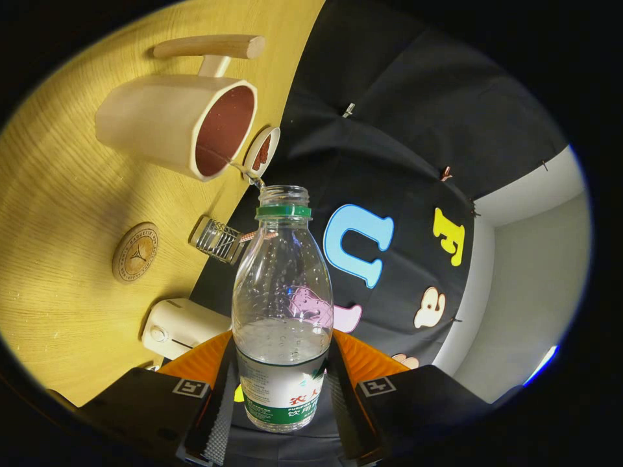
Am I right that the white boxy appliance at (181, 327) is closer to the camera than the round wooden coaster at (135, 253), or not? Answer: No.
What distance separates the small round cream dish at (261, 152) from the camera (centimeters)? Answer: Approximately 53 cm.
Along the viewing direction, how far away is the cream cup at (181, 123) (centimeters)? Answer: Approximately 7 cm.
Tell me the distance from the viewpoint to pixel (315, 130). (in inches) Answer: Approximately 37 in.
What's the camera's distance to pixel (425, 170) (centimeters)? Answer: Approximately 114 cm.
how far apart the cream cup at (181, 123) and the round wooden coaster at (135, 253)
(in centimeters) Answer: Approximately 23 cm.
